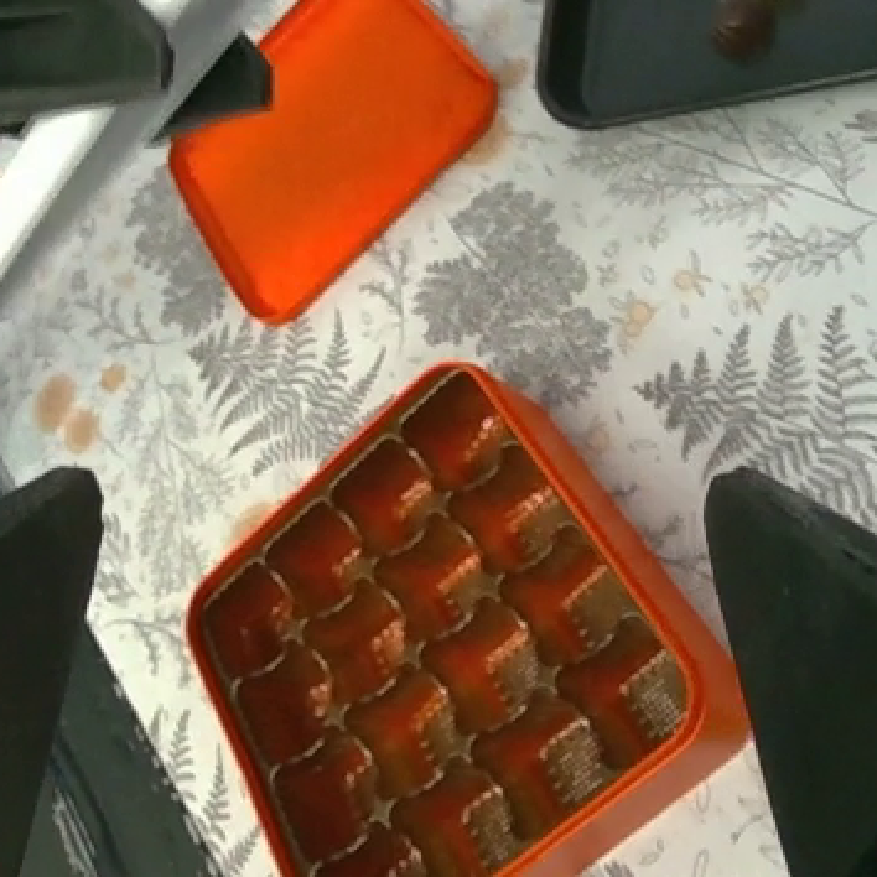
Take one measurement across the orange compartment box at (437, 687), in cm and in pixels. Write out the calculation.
Actual span ≈ 19.1 cm
Edge pixels: (294, 499), (578, 872)
Apparent span = √((578 − 294)² + (872 − 499)²) = 469 px
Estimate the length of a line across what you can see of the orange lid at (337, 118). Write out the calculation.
Actual span ≈ 19.2 cm
Edge pixels: (209, 247), (439, 17)
Apparent span = √((439 − 209)² + (247 − 17)²) = 325 px
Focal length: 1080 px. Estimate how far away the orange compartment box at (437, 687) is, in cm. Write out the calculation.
Depth = focal length × actual span ÷ apparent span = 1080 × 19.1 ÷ 469 = 44.0 cm
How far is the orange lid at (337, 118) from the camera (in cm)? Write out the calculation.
Depth = focal length × actual span ÷ apparent span = 1080 × 19.2 ÷ 325 = 63.8 cm
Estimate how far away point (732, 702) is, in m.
0.378
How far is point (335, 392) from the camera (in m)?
0.564
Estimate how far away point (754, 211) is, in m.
0.463
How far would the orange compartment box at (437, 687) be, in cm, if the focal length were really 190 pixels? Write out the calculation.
Depth = focal length × actual span ÷ apparent span = 190 × 19.1 ÷ 469 = 7.7 cm
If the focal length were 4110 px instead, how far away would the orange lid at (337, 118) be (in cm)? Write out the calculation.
Depth = focal length × actual span ÷ apparent span = 4110 × 19.2 ÷ 325 = 242.8 cm
